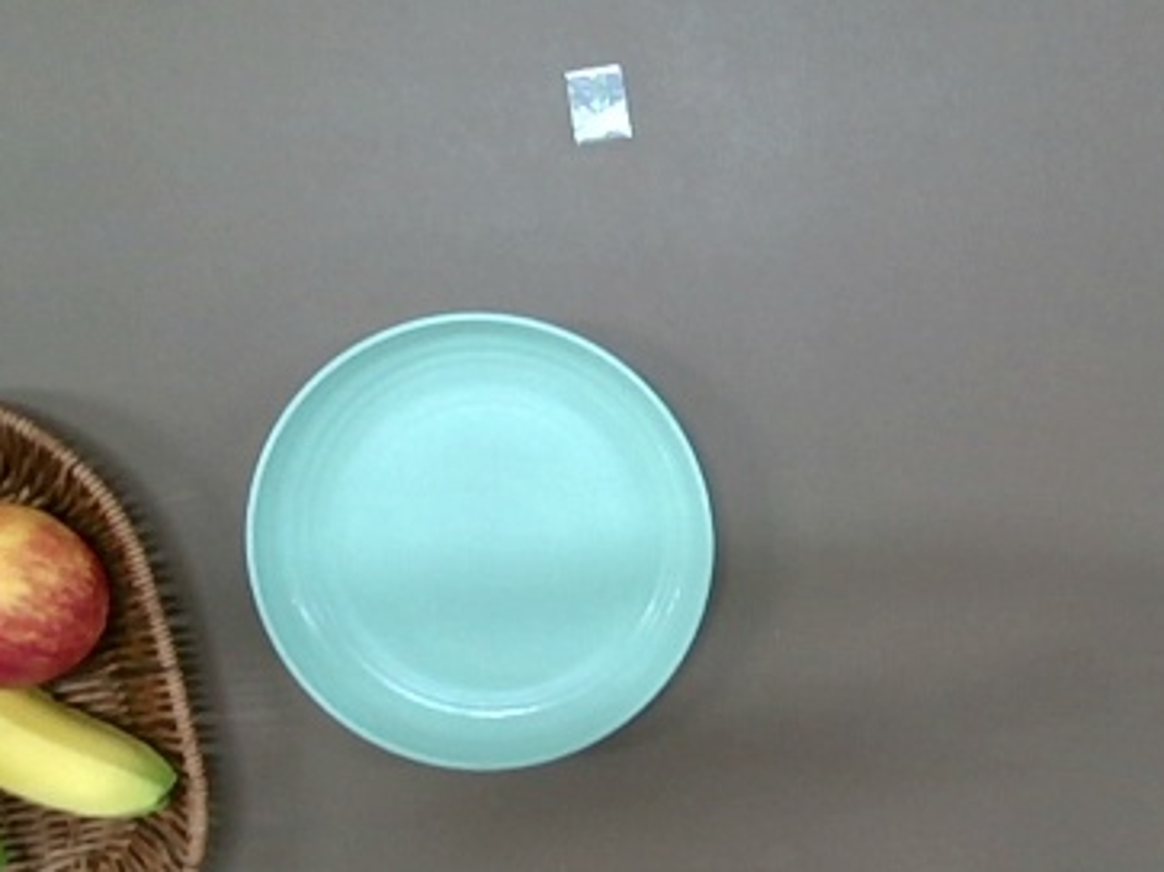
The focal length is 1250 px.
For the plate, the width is 0.195 m.
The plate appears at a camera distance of 0.542 m.
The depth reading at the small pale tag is 0.518 m.
